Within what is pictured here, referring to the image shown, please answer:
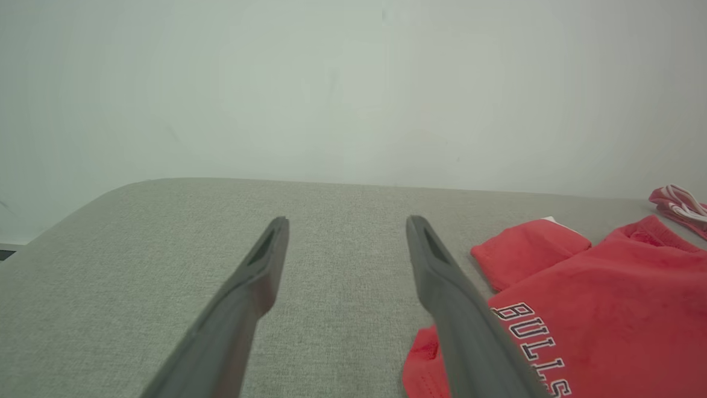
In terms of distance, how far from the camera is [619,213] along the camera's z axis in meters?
0.427

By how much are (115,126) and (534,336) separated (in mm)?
745

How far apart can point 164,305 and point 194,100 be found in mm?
454

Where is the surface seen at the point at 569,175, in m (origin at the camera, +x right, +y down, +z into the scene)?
(0.472, -0.052, 0.641)

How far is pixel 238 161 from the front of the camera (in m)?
0.599

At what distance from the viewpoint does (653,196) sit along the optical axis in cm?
45.8

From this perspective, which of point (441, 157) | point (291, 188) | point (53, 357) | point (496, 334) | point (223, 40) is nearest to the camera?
point (496, 334)

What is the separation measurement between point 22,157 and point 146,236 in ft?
1.920

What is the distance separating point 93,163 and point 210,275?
22.23 inches

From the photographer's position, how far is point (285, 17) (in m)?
0.503

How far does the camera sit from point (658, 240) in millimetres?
284

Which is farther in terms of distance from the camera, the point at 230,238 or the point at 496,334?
the point at 230,238

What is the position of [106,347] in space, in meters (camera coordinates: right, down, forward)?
(-0.174, 0.104, 0.185)

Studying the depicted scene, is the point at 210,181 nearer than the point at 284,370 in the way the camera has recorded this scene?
No

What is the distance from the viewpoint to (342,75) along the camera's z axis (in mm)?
542

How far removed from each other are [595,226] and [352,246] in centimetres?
33.1

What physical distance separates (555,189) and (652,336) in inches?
21.20

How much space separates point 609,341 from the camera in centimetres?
18.7

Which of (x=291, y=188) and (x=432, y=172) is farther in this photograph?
(x=432, y=172)

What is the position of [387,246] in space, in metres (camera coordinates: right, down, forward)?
(0.036, 0.049, 0.299)

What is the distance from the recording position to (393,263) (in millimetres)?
276

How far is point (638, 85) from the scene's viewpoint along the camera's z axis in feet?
1.866

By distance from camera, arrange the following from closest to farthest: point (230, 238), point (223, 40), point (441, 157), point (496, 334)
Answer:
point (496, 334) → point (230, 238) → point (223, 40) → point (441, 157)
